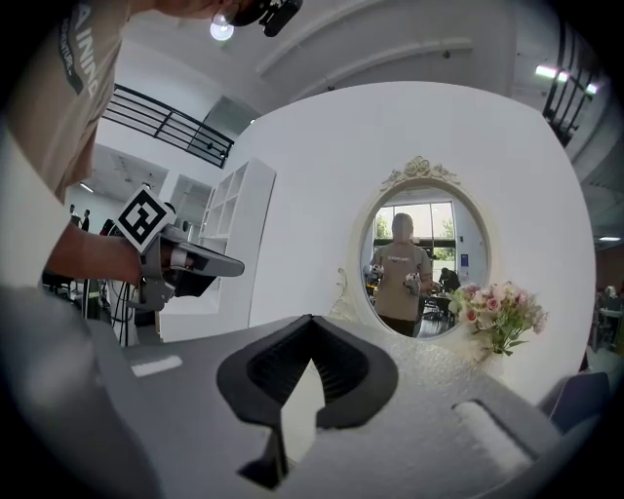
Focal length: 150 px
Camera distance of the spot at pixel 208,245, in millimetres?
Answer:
1275 mm
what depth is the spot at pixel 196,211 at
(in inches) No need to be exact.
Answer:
139 in
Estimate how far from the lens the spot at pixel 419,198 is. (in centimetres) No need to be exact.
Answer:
47 cm
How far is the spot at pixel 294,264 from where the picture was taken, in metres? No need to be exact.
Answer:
0.78 m
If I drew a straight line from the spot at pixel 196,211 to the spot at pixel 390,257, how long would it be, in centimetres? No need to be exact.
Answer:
482 cm
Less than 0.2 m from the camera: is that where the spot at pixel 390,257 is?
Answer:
no
